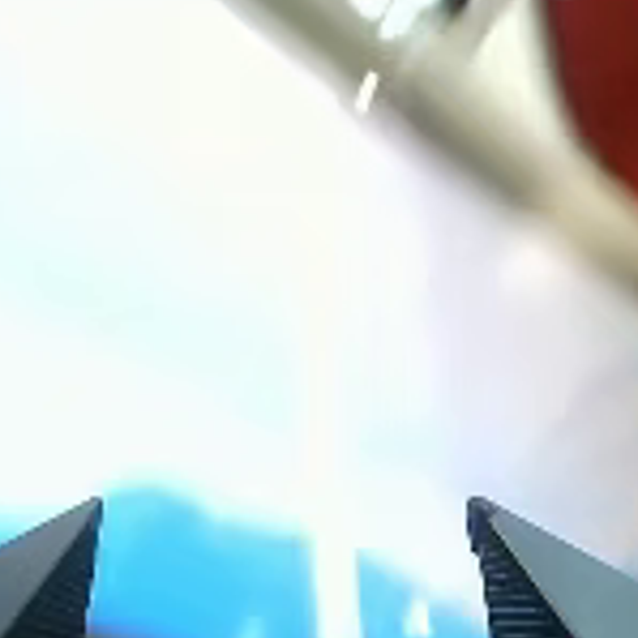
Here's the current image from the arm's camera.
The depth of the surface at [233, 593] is 45.1 cm.
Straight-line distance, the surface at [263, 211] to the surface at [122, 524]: 26.3 cm.
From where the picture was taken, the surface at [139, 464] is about 45.7 cm away.
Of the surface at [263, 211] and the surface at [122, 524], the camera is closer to the surface at [122, 524].
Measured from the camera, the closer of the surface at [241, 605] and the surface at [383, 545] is the surface at [241, 605].
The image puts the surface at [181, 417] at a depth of 49.2 cm.
